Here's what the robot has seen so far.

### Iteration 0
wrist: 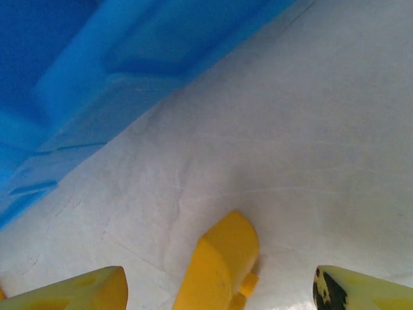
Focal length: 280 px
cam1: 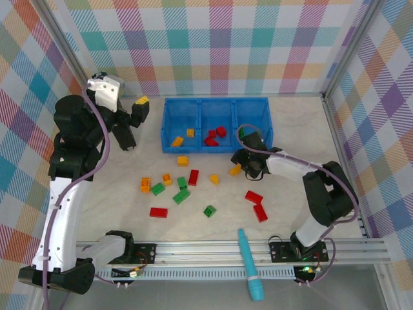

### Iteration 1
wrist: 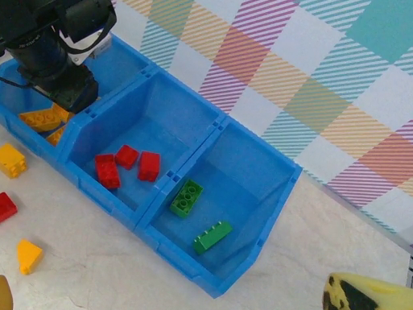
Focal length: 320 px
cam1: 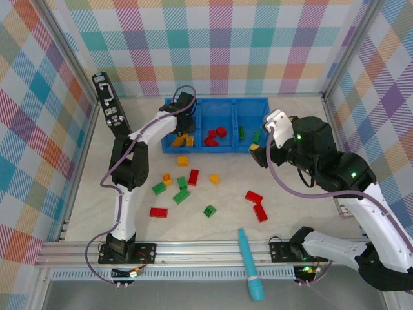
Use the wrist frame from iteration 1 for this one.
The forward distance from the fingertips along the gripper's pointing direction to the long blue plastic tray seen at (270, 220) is 303 millimeters.
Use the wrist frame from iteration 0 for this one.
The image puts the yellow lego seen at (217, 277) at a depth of 96 millimeters.
